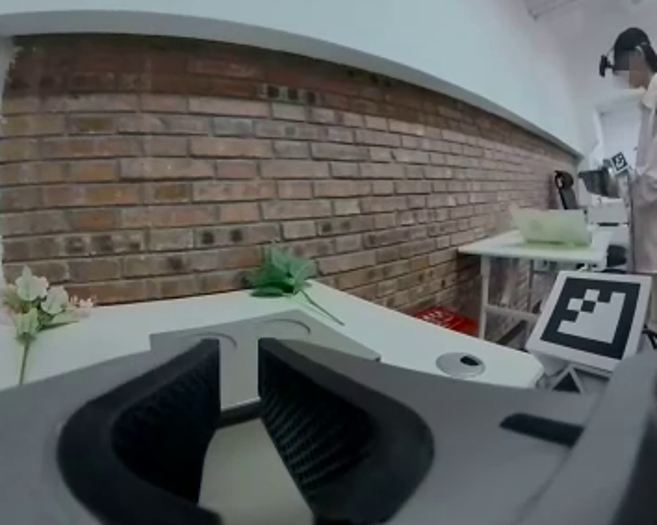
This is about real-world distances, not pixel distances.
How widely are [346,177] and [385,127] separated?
29.0cm

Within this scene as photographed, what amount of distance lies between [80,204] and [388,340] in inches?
27.09

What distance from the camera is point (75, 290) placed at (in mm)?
473

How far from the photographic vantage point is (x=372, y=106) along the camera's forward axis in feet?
3.108

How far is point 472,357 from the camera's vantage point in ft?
1.358

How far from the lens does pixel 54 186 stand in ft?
1.338

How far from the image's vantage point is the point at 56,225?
42.6 cm

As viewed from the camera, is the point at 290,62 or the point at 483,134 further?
the point at 483,134

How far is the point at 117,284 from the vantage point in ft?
1.752

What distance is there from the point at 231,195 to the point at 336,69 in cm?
59.5

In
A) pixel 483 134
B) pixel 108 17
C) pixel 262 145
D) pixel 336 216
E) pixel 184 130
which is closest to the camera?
pixel 108 17

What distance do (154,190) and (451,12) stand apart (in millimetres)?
1548

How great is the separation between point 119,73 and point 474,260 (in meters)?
1.669

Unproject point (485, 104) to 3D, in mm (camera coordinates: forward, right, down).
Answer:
(1313, 867, -760)

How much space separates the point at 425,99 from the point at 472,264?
0.829 meters

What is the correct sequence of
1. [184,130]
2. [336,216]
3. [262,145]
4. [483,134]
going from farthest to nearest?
[483,134] > [336,216] > [262,145] > [184,130]

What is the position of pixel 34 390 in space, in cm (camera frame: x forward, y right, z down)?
(4.9, -7.5, 4.2)

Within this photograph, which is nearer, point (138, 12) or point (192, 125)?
point (138, 12)

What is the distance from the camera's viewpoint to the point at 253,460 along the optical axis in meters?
0.231

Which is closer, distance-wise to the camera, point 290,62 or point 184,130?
point 184,130

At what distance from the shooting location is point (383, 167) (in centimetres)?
100.2

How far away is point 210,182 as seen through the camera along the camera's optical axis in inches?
25.13

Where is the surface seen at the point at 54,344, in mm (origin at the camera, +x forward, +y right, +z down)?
(322, -430, 165)
